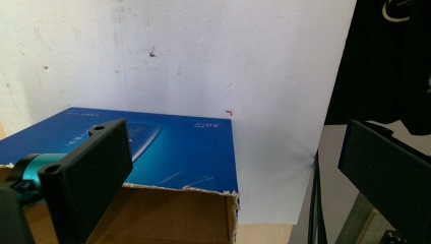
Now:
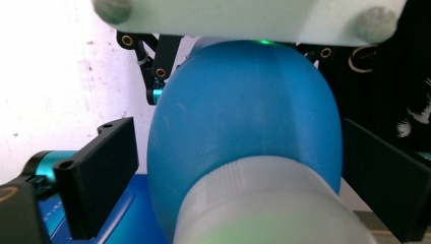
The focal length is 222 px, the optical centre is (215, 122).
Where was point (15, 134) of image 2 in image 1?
[45, 67]
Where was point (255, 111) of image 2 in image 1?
out of view
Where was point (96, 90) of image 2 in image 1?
[125, 23]
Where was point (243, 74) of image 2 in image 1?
out of view
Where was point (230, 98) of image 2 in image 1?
out of view
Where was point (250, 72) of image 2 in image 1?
out of view
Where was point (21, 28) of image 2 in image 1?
out of view
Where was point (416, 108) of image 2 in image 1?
out of view
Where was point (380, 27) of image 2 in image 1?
out of view
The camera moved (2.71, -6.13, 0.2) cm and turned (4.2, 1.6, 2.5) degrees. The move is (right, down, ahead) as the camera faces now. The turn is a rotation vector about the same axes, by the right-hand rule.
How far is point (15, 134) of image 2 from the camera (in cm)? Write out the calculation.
Match in image 1: (45, 67)
Lens distortion: small
Corrected for the turn = (45, 67) rotated by (-4.2, -1.6, -2.5) degrees = (36, 91)
Parallax in y = 91 - 134 = -43 px
Pixels from centre = 91 - 122 = -31 px
Depth = (focal length × move down - pixels from centre × move ahead) / parallax = (222 × (-6.13) - (-31) × 0.2) / (-43) = (-1360.86 - (-6.2)) / (-43) = -1354.66 / (-43) = 31.5 cm
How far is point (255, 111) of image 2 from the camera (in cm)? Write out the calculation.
Match in image 1: out of view, so can't triangulate
Estimated depth ≈ 6.2 cm
